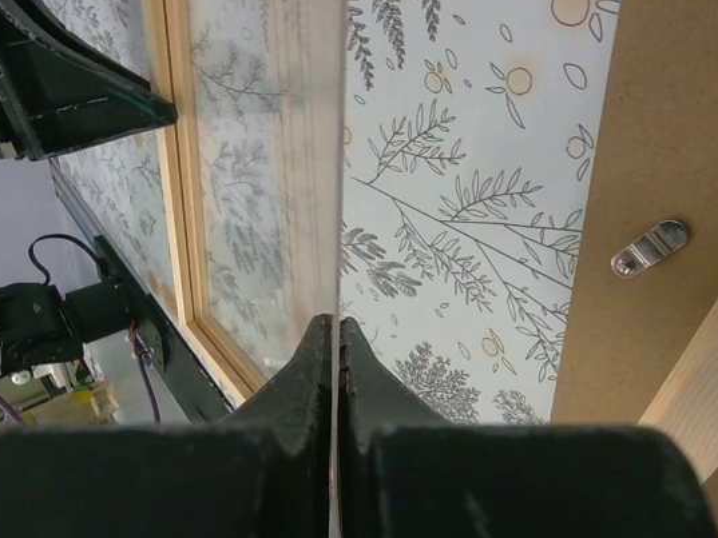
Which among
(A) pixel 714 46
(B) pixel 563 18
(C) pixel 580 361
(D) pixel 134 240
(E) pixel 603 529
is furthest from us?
(D) pixel 134 240

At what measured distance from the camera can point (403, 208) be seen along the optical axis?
21.5cm

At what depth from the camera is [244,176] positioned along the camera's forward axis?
309 millimetres

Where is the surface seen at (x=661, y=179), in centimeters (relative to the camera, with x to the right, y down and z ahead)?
(7.7, -2.3, 13.5)

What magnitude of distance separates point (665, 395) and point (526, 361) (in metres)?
0.048

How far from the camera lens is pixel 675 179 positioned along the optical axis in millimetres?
132

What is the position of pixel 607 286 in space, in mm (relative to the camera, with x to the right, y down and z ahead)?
(73, 5, 156)

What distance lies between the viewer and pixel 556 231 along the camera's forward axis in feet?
0.541

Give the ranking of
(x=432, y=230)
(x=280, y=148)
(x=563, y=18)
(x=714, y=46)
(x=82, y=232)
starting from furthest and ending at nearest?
1. (x=82, y=232)
2. (x=280, y=148)
3. (x=432, y=230)
4. (x=563, y=18)
5. (x=714, y=46)

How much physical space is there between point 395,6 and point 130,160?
359mm

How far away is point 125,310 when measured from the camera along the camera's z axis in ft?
1.928

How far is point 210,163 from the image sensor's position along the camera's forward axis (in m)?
0.339

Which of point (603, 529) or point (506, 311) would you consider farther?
point (506, 311)

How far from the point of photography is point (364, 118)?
215mm

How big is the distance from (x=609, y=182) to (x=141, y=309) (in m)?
0.533

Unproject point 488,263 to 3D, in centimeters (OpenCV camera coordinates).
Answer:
(4.6, -0.2, 18.9)

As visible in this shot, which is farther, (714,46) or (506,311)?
(506,311)

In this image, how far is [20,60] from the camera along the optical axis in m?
0.269

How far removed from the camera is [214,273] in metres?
0.393

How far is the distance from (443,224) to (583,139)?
0.208ft

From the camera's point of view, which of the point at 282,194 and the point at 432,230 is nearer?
the point at 432,230

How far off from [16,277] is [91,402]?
29.7 centimetres
